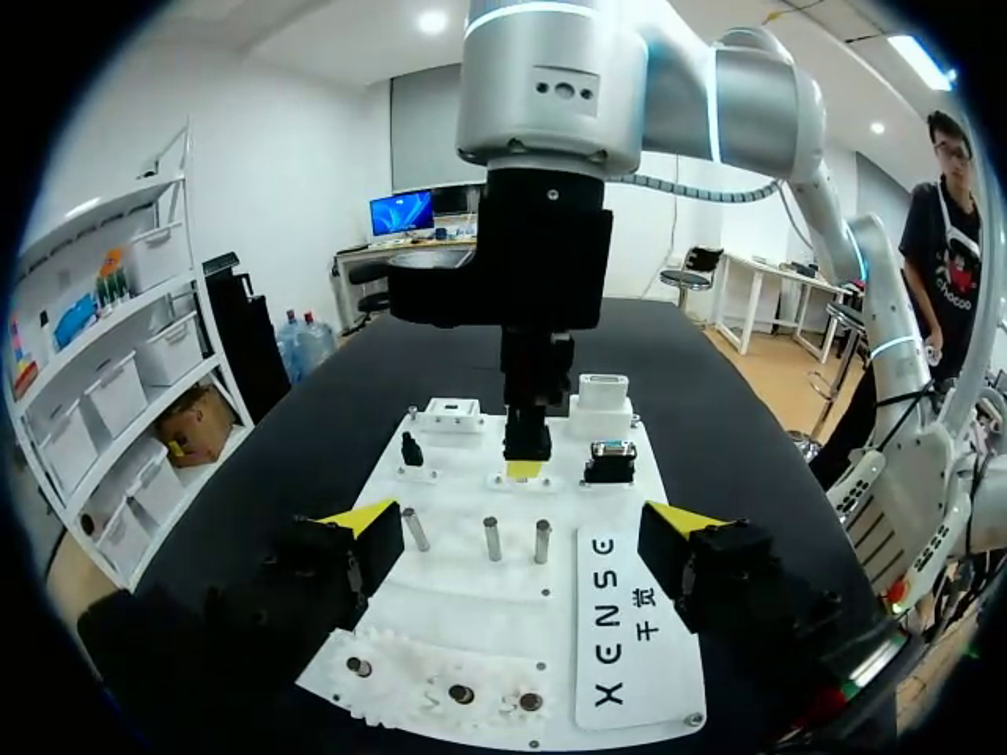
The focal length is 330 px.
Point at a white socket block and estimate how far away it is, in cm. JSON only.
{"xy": [603, 392], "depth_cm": 29.5}
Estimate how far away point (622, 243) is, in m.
2.749
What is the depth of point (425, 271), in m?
0.145
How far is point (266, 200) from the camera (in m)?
1.461
